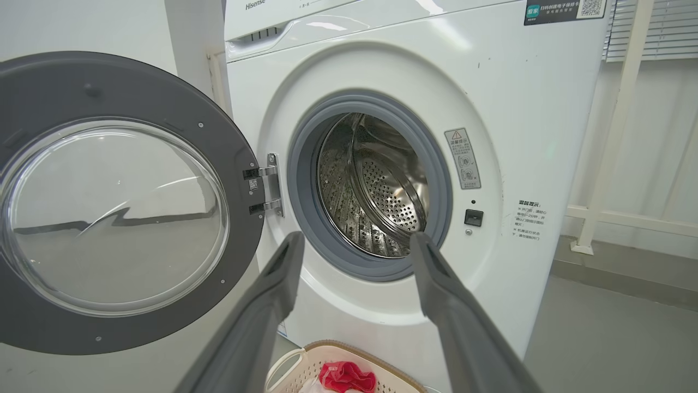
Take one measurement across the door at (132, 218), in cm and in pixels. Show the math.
True size ≈ 46.1 cm
Edge pixels: (132, 60), (132, 348)
Apparent size = 348 − 60 = 288 px
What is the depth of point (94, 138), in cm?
36.2
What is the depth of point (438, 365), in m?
0.453
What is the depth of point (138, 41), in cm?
113.0
